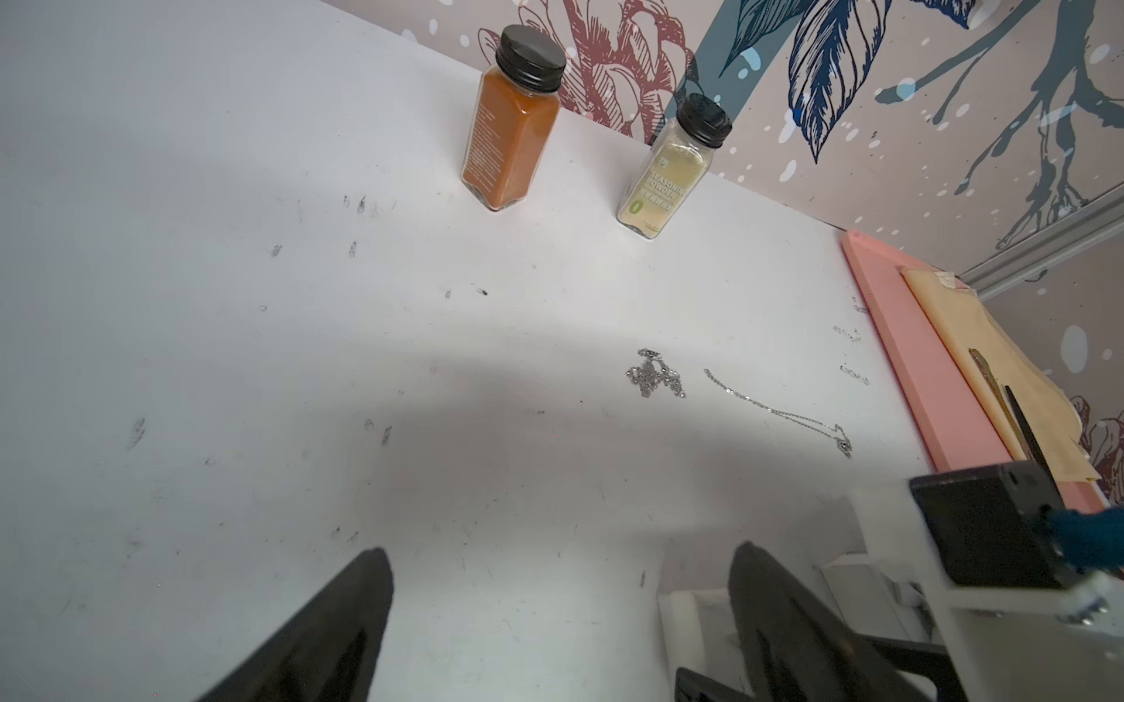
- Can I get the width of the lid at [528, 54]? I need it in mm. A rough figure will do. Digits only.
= 41
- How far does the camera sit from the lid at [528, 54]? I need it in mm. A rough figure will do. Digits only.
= 235
